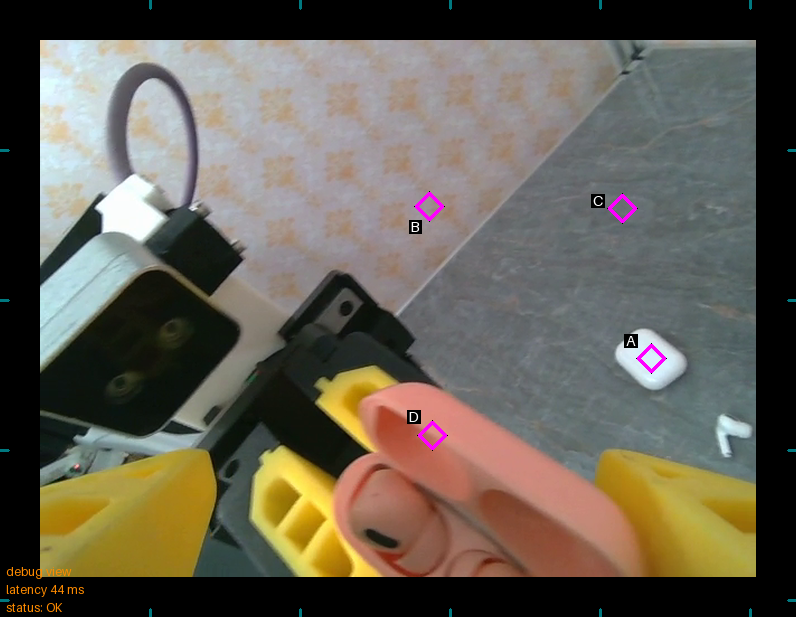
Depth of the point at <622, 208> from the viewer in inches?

21.5

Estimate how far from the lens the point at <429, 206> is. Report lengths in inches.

30.3

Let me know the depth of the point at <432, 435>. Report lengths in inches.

3.3

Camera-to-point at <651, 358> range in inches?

15.9

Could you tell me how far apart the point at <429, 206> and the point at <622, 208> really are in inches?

12.8

